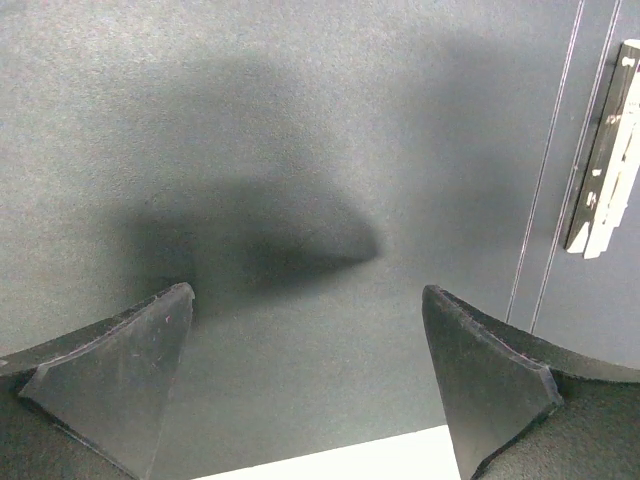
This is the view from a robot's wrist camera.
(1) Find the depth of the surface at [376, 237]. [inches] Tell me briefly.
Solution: 6.7 inches, roughly.
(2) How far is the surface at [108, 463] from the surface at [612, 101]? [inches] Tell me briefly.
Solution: Looks like 9.2 inches.
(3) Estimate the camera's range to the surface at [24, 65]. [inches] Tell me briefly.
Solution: Depth: 4.6 inches.
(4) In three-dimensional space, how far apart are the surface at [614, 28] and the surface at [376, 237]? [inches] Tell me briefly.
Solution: 5.3 inches
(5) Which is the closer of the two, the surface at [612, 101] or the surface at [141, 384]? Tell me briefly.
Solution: The surface at [141, 384] sits closer.
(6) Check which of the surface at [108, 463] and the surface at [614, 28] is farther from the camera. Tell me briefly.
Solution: The surface at [614, 28] is more distant.
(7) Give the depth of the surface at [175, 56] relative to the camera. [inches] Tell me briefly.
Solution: Its depth is about 5.0 inches.
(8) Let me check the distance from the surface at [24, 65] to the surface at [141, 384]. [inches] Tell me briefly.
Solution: Approximately 4.0 inches.
